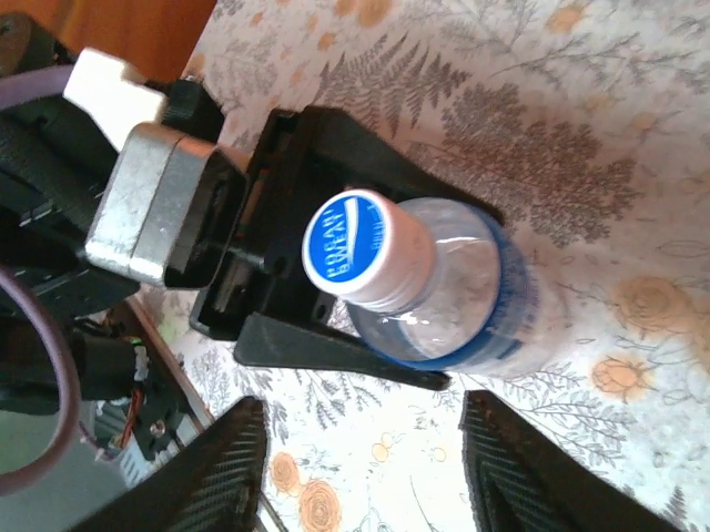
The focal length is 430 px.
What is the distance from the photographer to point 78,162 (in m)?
0.180

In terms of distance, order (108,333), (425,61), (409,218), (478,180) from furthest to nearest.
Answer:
1. (108,333)
2. (425,61)
3. (478,180)
4. (409,218)

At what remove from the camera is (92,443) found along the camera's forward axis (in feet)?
1.570

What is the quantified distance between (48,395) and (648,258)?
453mm

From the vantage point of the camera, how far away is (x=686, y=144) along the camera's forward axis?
217mm

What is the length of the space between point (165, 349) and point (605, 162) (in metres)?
0.423

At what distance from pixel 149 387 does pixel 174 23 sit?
1.631 feet

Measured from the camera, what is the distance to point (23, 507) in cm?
54.6

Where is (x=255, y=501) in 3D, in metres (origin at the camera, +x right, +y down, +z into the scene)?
(-0.020, 0.046, 0.085)

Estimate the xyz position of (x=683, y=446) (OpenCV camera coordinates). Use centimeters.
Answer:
(14.7, 7.9, 19.1)

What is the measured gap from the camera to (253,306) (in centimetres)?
18.2

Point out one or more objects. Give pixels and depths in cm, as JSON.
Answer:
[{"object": "bottle", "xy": [466, 299], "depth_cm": 13.4}, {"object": "cap", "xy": [353, 251], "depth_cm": 11.2}]

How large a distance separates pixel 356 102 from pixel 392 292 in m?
0.291

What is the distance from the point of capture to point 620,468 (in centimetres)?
20.3

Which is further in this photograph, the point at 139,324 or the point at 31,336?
the point at 139,324

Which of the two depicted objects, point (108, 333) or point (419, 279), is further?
point (108, 333)

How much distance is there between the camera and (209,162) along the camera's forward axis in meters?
0.111

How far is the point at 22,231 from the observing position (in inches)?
8.16
